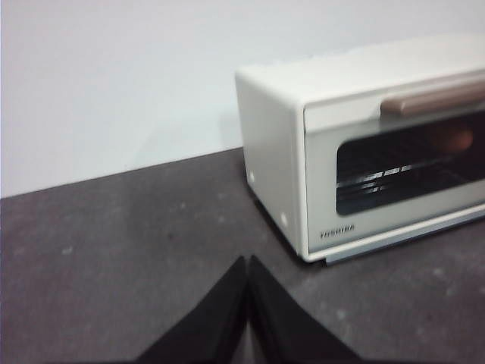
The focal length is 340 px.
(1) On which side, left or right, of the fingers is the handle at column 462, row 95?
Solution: Right.
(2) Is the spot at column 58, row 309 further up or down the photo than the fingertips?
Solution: Down.
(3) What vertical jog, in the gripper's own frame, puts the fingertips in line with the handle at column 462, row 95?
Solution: Up 3.7 cm.
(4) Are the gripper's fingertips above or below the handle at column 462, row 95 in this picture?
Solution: Below.
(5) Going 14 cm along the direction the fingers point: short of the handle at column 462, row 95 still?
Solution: Yep.
